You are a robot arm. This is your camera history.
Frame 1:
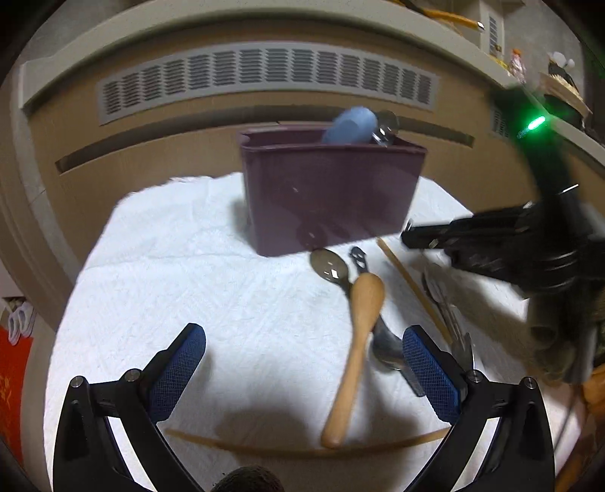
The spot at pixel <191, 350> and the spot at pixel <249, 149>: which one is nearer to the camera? The spot at pixel <191, 350>.
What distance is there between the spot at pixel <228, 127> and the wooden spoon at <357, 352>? Roughly 33.5 cm.
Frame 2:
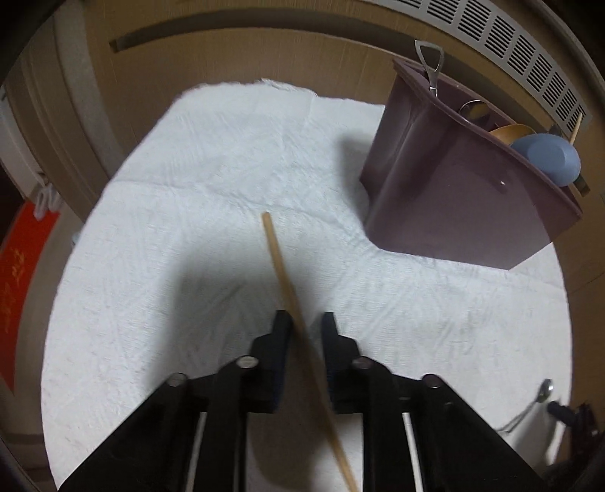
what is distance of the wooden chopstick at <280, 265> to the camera Roughly 13.5 cm.
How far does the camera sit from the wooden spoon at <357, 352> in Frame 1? Roughly 14.7 cm.
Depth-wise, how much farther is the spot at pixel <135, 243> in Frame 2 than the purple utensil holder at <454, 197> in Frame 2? Roughly 3.1 cm.
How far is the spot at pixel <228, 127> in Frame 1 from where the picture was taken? Roughly 29.9 cm.
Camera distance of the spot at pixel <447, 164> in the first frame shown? Roughly 41.0 cm.
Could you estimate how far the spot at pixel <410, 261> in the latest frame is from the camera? Roughly 14.9 cm.
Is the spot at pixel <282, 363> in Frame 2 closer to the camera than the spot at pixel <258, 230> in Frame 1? Yes.
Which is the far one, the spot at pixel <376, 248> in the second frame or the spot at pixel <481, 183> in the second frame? The spot at pixel <376, 248> in the second frame.
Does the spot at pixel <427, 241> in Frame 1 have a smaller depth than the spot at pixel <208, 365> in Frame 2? No.
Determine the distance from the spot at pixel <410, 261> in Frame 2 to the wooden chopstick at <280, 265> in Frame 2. Roughly 8.8 cm.
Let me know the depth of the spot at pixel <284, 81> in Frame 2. Roughly 22.3 cm.
